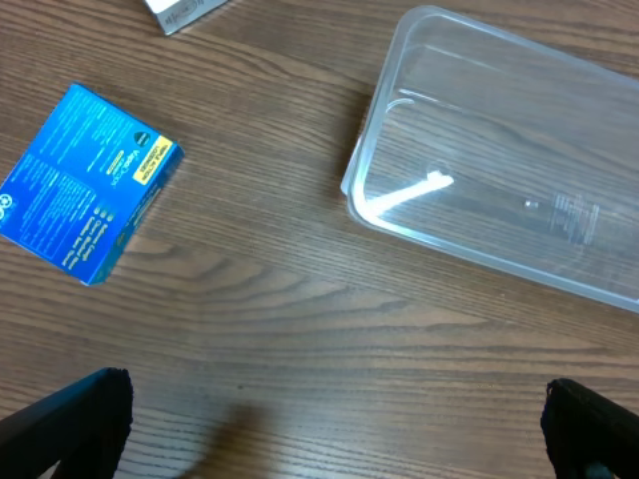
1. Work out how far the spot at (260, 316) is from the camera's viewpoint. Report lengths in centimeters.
32.7 centimeters
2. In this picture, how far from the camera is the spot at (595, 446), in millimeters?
75 millimeters
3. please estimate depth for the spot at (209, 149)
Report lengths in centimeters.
32.6 centimeters
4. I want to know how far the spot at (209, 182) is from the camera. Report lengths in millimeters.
326 millimeters
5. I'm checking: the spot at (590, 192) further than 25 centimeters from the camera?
Yes
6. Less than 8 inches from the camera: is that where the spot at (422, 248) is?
No
